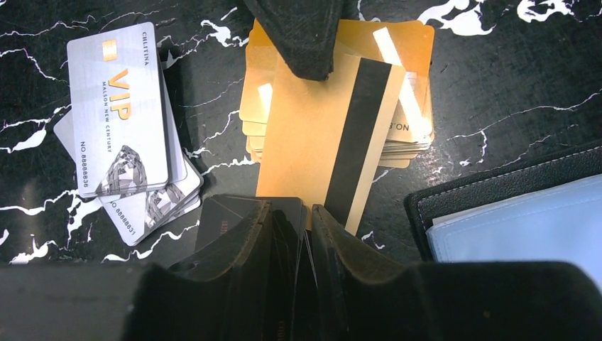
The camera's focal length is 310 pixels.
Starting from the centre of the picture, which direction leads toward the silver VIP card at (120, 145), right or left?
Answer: left
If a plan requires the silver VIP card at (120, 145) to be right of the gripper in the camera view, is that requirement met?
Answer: no
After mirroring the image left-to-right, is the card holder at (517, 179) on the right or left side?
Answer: left
